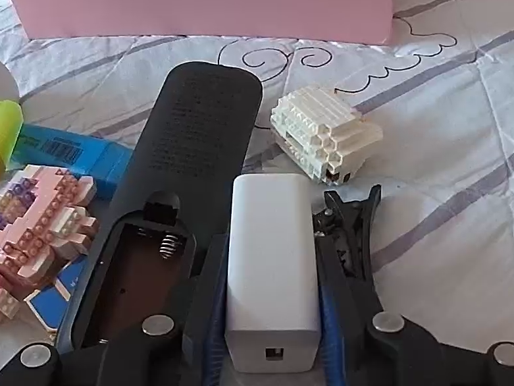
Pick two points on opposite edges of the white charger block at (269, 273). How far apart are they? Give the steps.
True span: about 2.2 cm
Edge pixels: (228, 273), (316, 273)
Span in the image = 316 - 228 = 88 px
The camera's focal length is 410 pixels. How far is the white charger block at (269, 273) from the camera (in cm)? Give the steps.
Depth = focal length * true span / span in the image = 410 * 2.2 / 88 = 10.3 cm
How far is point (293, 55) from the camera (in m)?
0.229
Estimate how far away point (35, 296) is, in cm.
12.1
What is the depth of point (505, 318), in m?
0.112
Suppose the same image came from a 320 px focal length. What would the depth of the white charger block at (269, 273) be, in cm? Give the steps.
Depth = focal length * true span / span in the image = 320 * 2.2 / 88 = 8.0 cm
